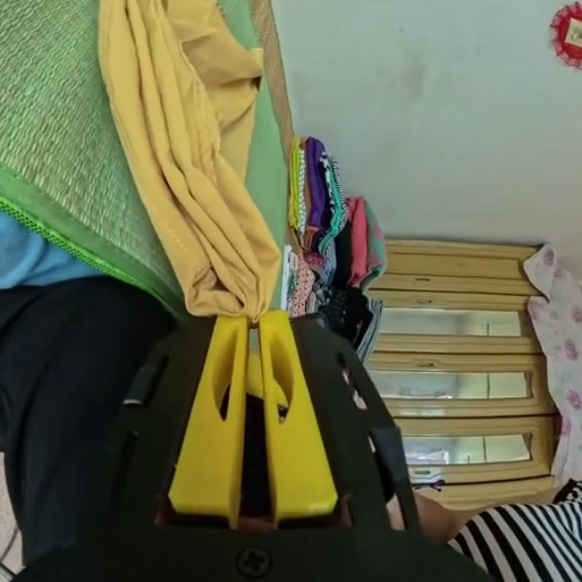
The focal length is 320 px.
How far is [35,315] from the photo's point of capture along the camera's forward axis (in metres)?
0.13

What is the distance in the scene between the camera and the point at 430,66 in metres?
0.73

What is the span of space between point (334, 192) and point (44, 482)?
37.82 inches

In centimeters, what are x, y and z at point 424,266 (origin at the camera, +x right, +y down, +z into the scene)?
(66.3, -13.0, 152.0)

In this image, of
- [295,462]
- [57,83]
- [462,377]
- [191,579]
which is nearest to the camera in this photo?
[191,579]

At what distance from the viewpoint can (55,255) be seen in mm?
134

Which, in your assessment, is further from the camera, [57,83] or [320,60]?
[320,60]

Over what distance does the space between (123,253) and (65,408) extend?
90 mm

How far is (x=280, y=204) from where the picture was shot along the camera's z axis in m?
0.78

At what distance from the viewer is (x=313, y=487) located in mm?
62

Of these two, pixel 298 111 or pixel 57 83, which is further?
pixel 298 111

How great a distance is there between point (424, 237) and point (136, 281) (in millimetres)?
1643

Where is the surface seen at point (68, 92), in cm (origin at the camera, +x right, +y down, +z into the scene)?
(-10.4, -10.1, 11.5)

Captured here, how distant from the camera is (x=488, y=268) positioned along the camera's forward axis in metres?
1.48

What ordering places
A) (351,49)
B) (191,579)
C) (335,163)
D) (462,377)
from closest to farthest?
(191,579) → (351,49) → (335,163) → (462,377)

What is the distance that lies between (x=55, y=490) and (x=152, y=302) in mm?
116

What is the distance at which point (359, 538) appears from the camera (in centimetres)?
4.8

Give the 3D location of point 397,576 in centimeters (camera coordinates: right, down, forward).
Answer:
(2.1, 5.0, 4.1)

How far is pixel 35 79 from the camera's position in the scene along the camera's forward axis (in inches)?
3.74

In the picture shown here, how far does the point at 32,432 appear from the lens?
102mm

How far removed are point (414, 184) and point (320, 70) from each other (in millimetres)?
625

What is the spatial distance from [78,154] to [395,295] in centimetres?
149.0

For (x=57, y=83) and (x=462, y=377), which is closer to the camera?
(x=57, y=83)
